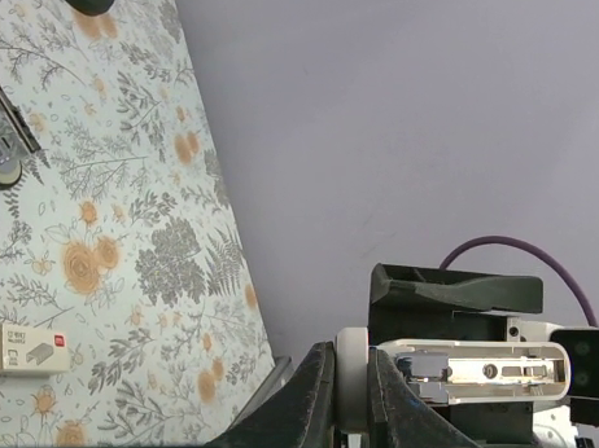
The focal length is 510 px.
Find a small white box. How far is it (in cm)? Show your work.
Position in the image: (17, 350)
Endpoints: (26, 374), (27, 326)
Size in the image = √((27 - 26)² + (374 - 326)²) = 48 px
Actual size ≈ 3.2 cm
Depth = focal length × actual size / size in the image = 510 × 3.2 / 48 = 34.0 cm
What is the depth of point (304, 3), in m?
0.741
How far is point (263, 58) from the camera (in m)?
0.766
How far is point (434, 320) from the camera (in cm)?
29.8
